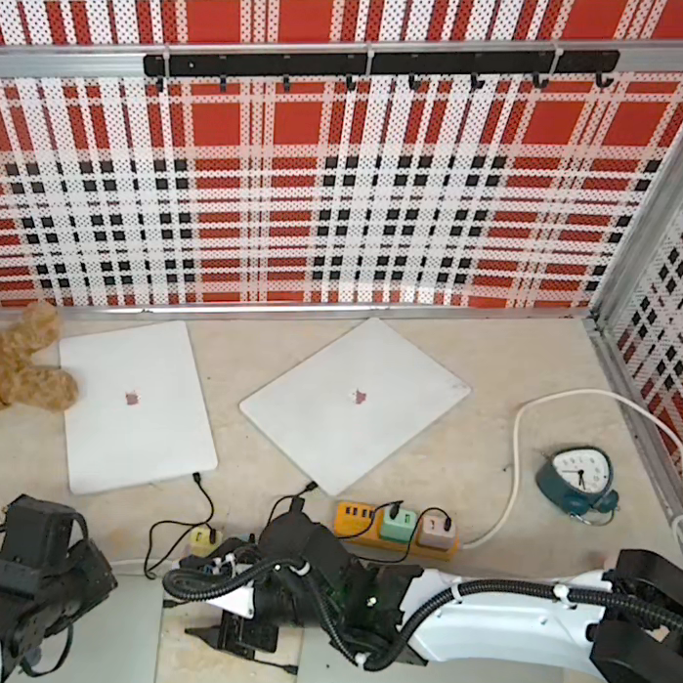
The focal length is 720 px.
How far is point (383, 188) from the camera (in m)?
1.104
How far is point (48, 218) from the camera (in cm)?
114.5
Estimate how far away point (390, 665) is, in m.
0.608
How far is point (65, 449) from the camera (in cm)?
105.1
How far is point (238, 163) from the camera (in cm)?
106.5
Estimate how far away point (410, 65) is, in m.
0.899
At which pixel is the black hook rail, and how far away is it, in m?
(287, 66), 0.897 m
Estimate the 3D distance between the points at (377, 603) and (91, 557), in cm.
31.2
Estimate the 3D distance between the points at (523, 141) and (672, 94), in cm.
19.4
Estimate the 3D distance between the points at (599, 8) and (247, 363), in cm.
67.2
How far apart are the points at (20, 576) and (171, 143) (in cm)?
65.3
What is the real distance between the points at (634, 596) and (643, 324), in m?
0.805
